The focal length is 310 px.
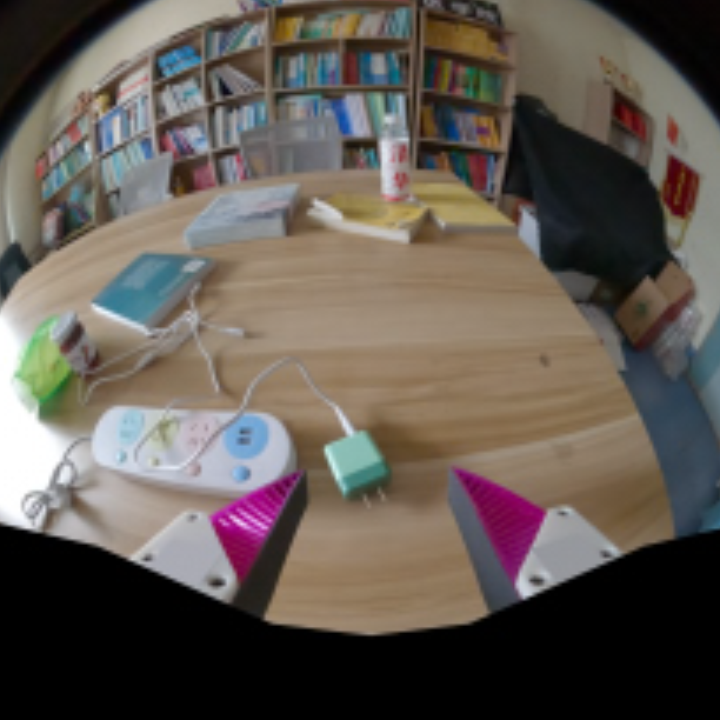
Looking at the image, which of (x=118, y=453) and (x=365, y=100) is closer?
(x=118, y=453)

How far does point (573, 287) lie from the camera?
1.494m

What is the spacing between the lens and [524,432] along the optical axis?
0.880 ft

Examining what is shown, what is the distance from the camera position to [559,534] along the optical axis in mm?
74

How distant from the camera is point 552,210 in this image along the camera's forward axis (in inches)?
51.39

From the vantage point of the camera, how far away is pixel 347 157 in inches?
62.27

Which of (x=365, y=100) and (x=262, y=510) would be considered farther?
(x=365, y=100)

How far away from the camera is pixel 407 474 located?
0.818ft

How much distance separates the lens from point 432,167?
5.345 feet

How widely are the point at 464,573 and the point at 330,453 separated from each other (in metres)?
0.148

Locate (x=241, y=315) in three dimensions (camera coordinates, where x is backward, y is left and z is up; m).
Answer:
(-0.386, 0.157, 0.058)

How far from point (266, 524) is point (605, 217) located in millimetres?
2123

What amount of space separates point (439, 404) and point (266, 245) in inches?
16.20

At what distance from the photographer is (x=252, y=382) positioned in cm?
31.6

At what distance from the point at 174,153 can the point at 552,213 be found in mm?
2325

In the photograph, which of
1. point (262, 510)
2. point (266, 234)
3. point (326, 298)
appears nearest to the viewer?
point (262, 510)

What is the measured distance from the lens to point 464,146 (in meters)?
1.517

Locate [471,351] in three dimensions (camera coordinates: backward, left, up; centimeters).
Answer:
(-34.0, -12.7, 1.0)

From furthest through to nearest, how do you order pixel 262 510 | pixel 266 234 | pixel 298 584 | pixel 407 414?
pixel 266 234, pixel 407 414, pixel 298 584, pixel 262 510

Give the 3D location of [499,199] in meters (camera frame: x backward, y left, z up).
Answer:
(-1.716, -0.928, 1.080)

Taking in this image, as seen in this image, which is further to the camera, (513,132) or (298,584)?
(513,132)

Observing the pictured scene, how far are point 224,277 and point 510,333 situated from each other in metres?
0.430

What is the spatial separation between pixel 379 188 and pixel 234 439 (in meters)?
0.705
